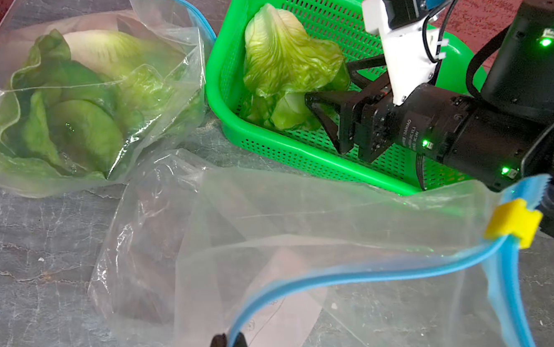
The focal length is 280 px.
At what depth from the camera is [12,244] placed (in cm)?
25.8

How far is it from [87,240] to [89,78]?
0.181m

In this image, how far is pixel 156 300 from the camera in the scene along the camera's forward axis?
0.962 feet

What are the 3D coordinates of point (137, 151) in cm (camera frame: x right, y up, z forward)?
(-12.3, 1.8, 23.1)

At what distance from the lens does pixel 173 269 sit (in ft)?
1.022

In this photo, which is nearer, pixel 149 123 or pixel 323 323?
pixel 149 123

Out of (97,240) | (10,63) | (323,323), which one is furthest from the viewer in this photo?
(323,323)

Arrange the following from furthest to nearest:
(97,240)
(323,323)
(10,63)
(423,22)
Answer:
(323,323), (97,240), (423,22), (10,63)

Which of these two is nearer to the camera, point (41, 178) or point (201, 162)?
point (41, 178)

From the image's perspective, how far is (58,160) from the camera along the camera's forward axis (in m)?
0.183

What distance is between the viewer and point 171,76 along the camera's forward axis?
0.252 m

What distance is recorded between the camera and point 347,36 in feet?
1.544

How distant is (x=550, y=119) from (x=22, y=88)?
35.6cm

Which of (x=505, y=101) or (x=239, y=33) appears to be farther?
(x=239, y=33)

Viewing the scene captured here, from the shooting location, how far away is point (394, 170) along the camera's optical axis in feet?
1.554

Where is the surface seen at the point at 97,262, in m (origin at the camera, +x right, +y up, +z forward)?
(-0.204, -0.094, 0.284)

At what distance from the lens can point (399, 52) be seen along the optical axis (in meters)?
0.272

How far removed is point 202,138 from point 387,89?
22.7 centimetres

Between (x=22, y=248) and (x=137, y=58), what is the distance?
0.766 ft

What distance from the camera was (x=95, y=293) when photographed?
0.273 metres

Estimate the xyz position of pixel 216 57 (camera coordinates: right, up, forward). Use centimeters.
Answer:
(-7.0, 12.3, 31.8)

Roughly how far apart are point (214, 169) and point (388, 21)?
9.33 inches

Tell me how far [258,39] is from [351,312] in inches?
13.57
